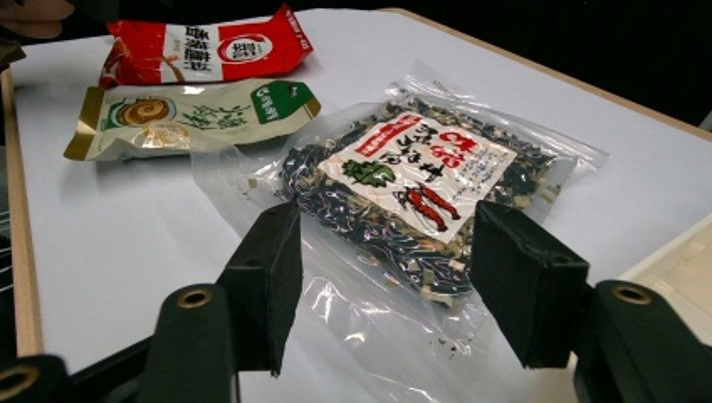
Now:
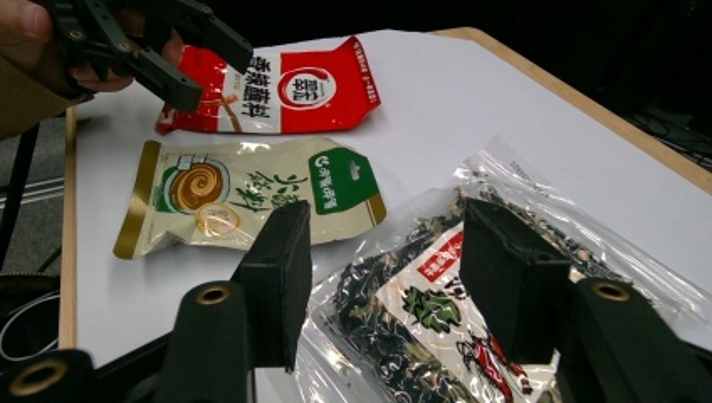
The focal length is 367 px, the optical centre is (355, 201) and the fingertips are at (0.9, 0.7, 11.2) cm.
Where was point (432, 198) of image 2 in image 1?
[364, 108]
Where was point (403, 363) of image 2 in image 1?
[347, 210]
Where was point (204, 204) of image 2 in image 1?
[151, 120]
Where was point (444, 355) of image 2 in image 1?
[382, 201]
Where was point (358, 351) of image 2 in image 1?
[306, 210]
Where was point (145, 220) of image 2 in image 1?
[94, 140]
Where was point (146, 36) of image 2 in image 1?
out of view
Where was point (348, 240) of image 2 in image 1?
[288, 135]
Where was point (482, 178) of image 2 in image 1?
[409, 93]
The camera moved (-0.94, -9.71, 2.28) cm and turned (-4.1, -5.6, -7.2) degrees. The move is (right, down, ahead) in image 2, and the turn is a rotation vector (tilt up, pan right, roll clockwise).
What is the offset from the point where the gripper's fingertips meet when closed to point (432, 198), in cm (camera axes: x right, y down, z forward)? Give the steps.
Match in image 1: (364, 108)
Lens distortion: small
Without the rotation = (364, 108) rotated by (4.1, 5.6, 7.2) degrees = (414, 83)
Disparity in y = 83 - 198 = -115 px
Pixels from centre = 83 - 201 = -118 px
Depth = (focal length * move down - pixels from centre * move ahead) / disparity = (367 * (-9.71) - (-118) * 2.28) / (-115) = (-3563.57 - (-269.04)) / (-115) = -3294.53 / (-115) = 28.6 cm
Right of the camera = (x - centre x) * depth / focal length = (432 - 355) * 28.6 / 367 = 6.0 cm
Down from the camera = (y - centre y) * depth / focal length = (198 - 201) * 28.6 / 367 = -0.2 cm
From the fingertips = (right, down, depth) - fingertips = (6.0, -0.2, 28.6) - (0.9, 0.7, 11.2) = (5.1, -0.9, 17.4) cm
Between the fingers? no
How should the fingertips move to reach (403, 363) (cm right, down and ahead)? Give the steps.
Match in image 1: (347, 210)
Lens distortion: small
Without the rotation = (347, 210) rotated by (4.1, 5.6, 7.2) degrees = (383, 185)
Disparity in y = 185 - 363 = -178 px
Pixels from centre = 185 - 201 = -16 px
Depth = (focal length * move down - pixels from centre * move ahead) / disparity = (367 * (-9.71) - (-16) * 2.28) / (-178) = (-3563.57 - (-36.48)) / (-178) = -3527.09 / (-178) = 19.8 cm
Right of the camera = (x - centre x) * depth / focal length = (403 - 355) * 19.8 / 367 = 2.6 cm
Down from the camera = (y - centre y) * depth / focal length = (363 - 201) * 19.8 / 367 = 8.7 cm
From the fingertips = (right, down, depth) - fingertips = (2.6, 8.7, 19.8) - (0.9, 0.7, 11.2) = (1.7, 8.0, 8.6) cm
Between the fingers? no
